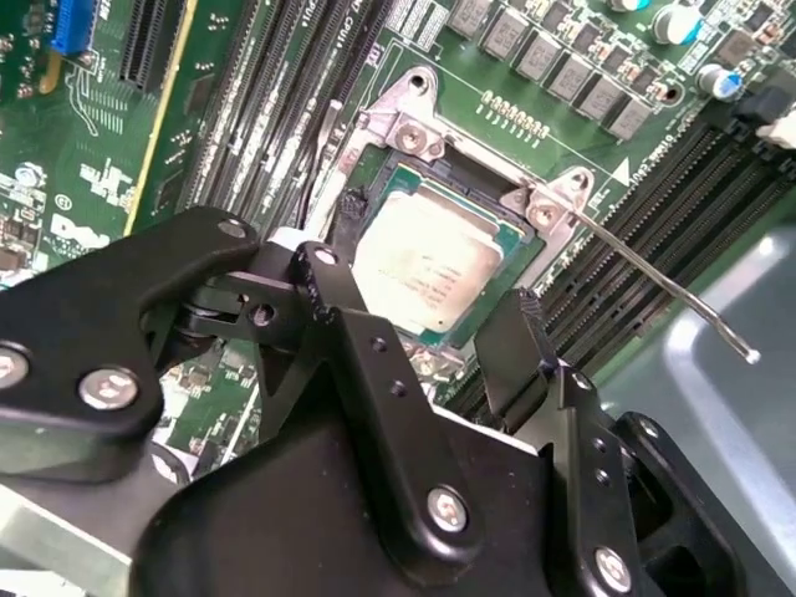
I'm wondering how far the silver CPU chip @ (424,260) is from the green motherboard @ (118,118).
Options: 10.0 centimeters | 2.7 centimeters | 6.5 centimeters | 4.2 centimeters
10.0 centimeters

